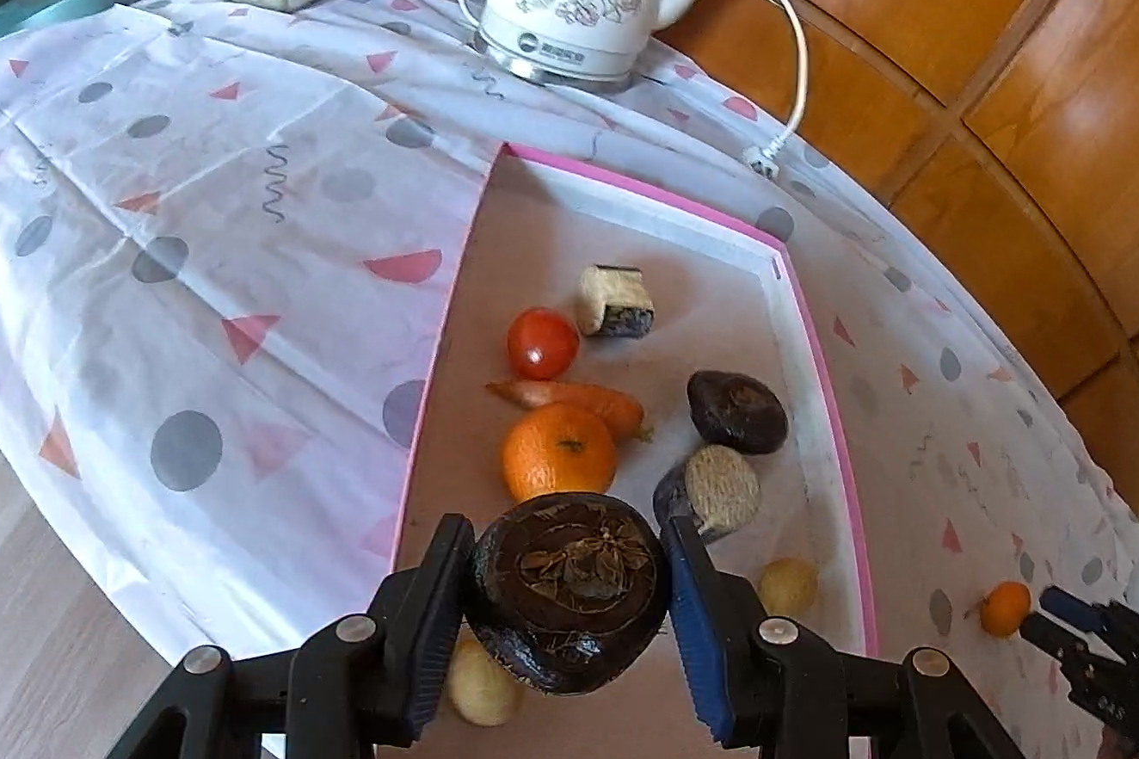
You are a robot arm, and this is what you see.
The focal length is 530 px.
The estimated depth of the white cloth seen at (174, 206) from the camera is 8.2 inches.
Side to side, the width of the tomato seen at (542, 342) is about 1.1 inches.
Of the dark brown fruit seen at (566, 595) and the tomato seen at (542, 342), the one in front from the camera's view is the dark brown fruit.
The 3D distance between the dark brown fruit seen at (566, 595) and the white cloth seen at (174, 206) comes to 10.6 inches.
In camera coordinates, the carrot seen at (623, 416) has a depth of 8.1 inches.
